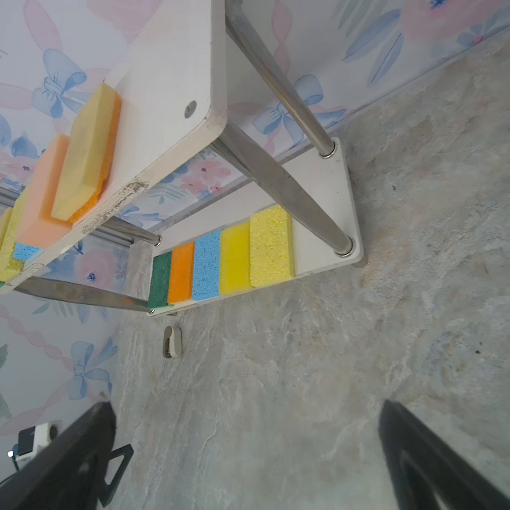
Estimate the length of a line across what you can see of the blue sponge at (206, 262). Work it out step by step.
Actual size ≈ 12.2 cm
Edge pixels: (205, 299), (207, 234)
Size in pixels = √((207 - 205)² + (299 - 234)²) = 65 px
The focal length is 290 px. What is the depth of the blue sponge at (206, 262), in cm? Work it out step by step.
Distance = focal length · actual size / size in pixels = 290 · 12.2 / 65 = 54.4 cm
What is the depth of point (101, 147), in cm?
25.8
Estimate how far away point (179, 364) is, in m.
0.65
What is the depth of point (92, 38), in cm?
43.3
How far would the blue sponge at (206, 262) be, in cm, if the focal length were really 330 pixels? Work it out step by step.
Distance = focal length · actual size / size in pixels = 330 · 12.2 / 65 = 61.9 cm
